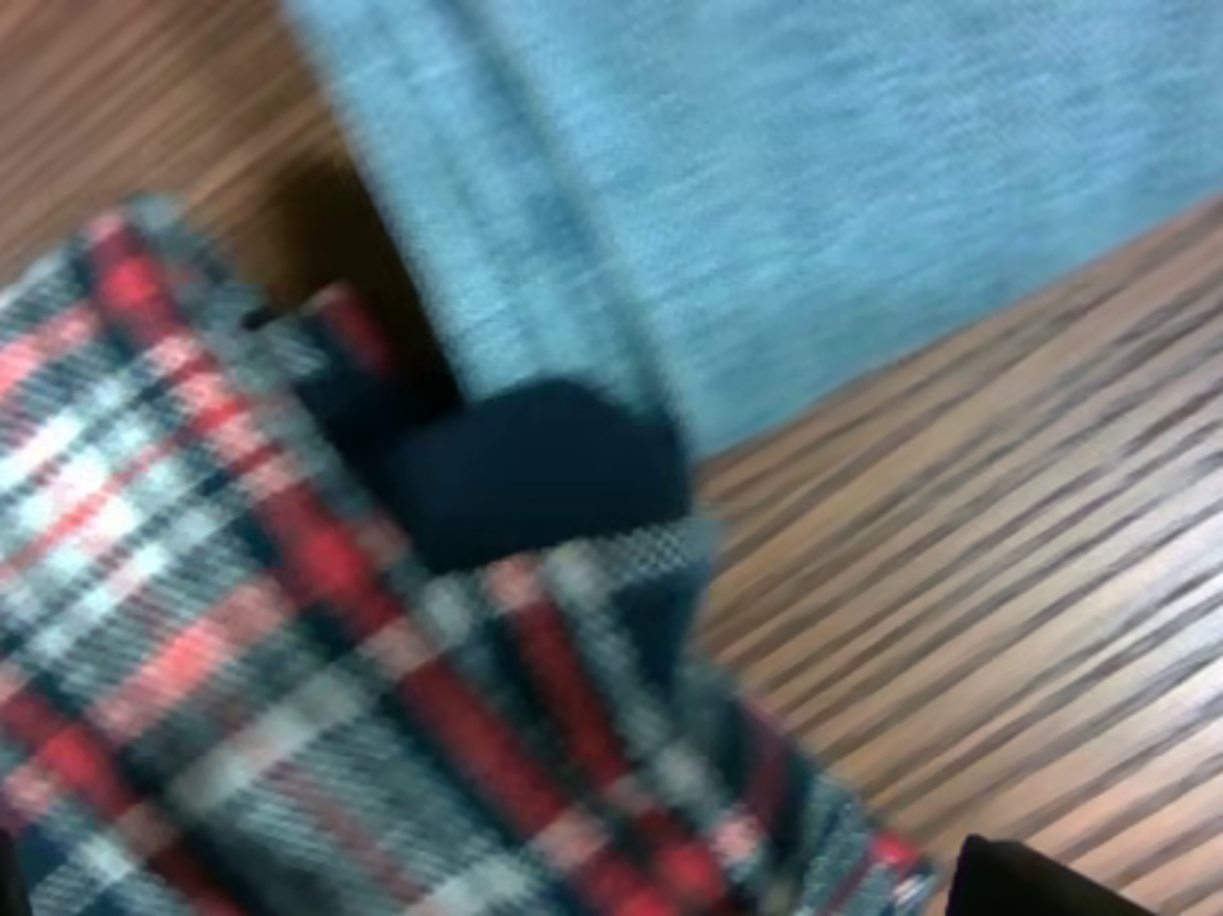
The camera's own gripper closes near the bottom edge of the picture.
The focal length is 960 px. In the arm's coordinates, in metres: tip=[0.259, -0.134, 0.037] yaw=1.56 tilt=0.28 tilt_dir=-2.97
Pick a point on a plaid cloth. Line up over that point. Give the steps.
Plaid cloth: at (418, 825)
Where the gripper would land: (512, 857)
Error right in the picture ≈ -0.010 m
Error up in the picture ≈ 0.003 m
Picture right, in the arm's axes = (cos(yaw), sin(yaw)) = (cos(1.56), sin(1.56)) = (0.011, 1.000)
Picture up, in the arm's axes = (-sin(yaw), cos(yaw)) = (-1.000, 0.011)
Move = error right × picture right + error up × picture up = -0.010 × (0.011, 1.000) + 0.003 × (-1.000, 0.011) = (-0.003, -0.010) m
New position = tip + move = (0.259, -0.134) + (-0.003, -0.010) = (0.256, -0.144) m
Length of the move = √((-0.003)² + (-0.010)²) = 0.010 m
Lined up before the move (within 0.02 m)? 0.010 < 0.02, so yes
